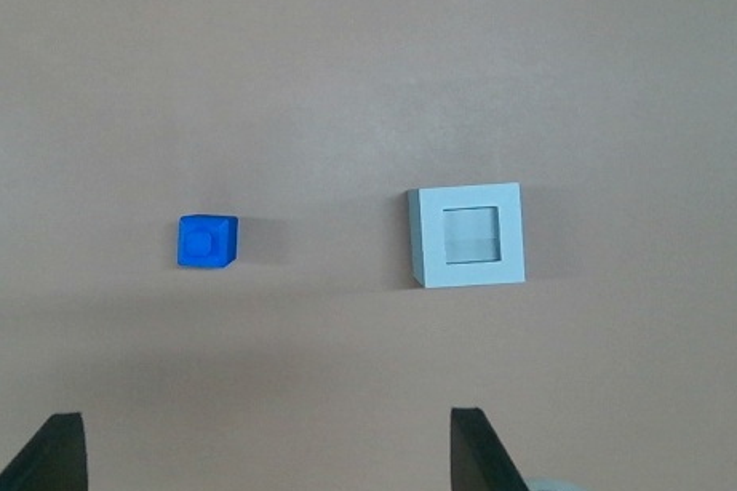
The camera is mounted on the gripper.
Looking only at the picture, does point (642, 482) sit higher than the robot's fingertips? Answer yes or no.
No

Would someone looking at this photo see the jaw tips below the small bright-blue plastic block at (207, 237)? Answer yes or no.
Yes

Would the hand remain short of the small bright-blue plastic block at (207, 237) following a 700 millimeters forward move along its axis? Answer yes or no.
No

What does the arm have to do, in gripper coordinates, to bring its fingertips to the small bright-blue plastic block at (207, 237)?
Left: 88 millimeters, then down: 37 millimeters, then forward: 403 millimeters

